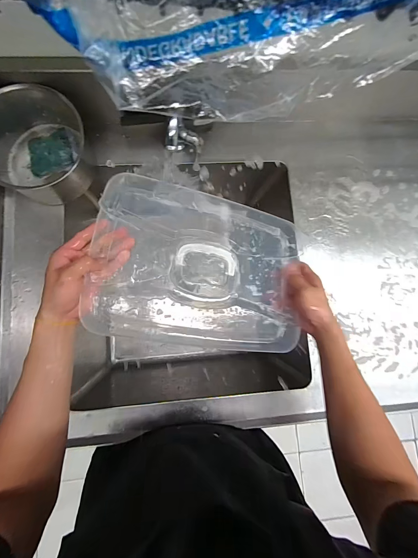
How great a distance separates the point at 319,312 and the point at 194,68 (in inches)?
18.18

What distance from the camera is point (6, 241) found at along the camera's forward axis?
0.57 meters

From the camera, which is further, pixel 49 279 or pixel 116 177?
pixel 116 177

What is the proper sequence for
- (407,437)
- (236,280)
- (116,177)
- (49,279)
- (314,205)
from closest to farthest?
(49,279) → (116,177) → (236,280) → (314,205) → (407,437)

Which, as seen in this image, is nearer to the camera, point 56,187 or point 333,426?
point 333,426

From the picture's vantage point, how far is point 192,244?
51.2 cm

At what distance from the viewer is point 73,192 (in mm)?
590

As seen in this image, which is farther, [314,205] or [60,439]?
[314,205]

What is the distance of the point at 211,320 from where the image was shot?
20.28 inches

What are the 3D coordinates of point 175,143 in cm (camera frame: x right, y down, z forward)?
(-4.8, -19.4, 38.9)

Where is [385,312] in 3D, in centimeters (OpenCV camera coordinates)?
(39.6, 7.1, 65.6)

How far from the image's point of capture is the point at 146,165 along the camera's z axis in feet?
2.15

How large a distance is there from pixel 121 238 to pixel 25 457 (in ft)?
1.03

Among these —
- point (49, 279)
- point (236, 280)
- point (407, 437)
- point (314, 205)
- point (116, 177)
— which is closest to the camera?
point (49, 279)

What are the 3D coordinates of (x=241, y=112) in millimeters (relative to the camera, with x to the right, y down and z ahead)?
(18, -94, 153)

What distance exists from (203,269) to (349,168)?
0.47 metres

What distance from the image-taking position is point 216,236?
0.53 metres

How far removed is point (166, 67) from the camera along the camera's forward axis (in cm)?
15.2

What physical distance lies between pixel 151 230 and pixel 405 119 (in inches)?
26.26

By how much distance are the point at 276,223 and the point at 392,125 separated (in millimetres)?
396

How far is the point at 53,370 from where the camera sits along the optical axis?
40.7 centimetres

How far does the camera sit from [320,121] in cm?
65.8

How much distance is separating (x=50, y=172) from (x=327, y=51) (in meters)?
0.58
